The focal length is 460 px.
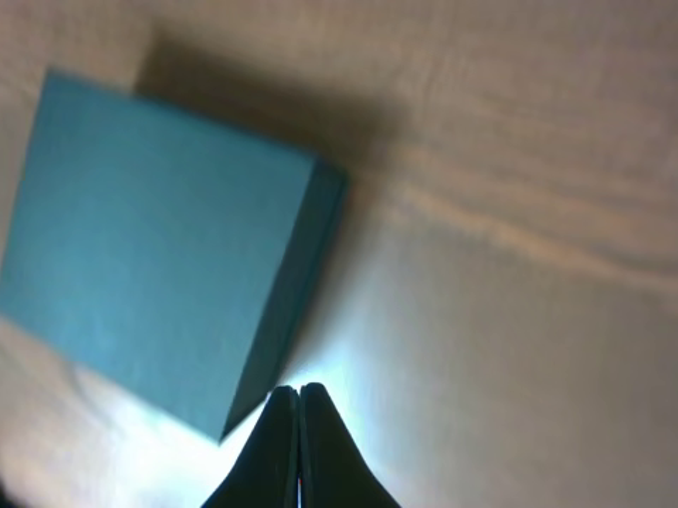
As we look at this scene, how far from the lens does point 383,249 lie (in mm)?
321

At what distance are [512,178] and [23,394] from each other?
18.45 inches

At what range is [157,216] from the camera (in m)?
0.268

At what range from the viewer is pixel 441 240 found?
1.023 ft

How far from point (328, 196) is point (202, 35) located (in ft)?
0.570

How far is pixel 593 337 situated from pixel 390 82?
8.12 inches

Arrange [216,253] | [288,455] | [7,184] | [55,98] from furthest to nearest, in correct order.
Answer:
[7,184] → [55,98] → [216,253] → [288,455]

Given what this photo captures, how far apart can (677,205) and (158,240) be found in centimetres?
30.2

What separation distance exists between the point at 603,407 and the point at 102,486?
0.408m

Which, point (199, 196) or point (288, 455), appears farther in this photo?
point (199, 196)

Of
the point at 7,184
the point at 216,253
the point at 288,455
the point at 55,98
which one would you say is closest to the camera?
the point at 288,455

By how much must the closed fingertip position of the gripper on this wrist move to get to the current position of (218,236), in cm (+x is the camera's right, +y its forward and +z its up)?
(-6.0, 16.5, 4.5)

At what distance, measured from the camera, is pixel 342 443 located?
0.236 ft

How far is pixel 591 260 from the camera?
0.958ft

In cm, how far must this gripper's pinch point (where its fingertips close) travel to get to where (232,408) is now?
19.2

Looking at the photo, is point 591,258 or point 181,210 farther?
point 591,258

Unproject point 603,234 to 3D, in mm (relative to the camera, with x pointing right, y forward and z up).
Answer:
(157, 289, 11)

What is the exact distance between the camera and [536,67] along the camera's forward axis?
0.956 feet

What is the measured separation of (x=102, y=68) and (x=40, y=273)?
0.607ft

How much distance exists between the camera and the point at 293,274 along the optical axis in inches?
11.06

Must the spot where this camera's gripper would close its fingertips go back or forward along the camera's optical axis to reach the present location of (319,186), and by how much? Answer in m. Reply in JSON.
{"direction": "forward", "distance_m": 0.171}

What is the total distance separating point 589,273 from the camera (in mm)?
293

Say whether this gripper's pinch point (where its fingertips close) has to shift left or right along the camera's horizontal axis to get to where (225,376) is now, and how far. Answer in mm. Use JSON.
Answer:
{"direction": "left", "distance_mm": 57}

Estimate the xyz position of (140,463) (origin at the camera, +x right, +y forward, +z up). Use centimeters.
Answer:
(-17.4, 38.5, -18.4)

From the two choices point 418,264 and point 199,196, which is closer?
point 199,196

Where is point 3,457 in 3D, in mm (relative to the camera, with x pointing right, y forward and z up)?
(-339, 428, -207)

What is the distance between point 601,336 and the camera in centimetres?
29.4
